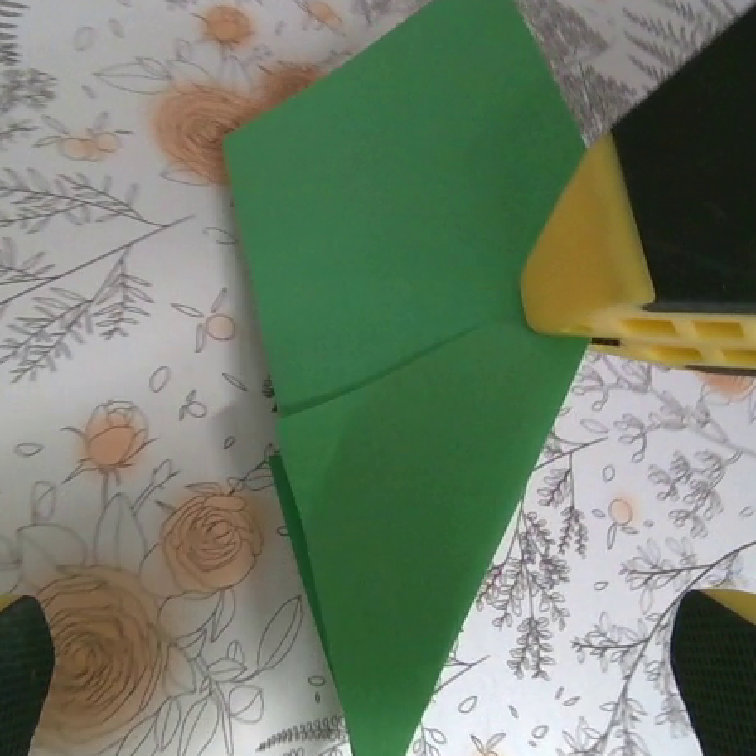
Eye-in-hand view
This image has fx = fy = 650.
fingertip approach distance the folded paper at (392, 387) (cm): 7.8
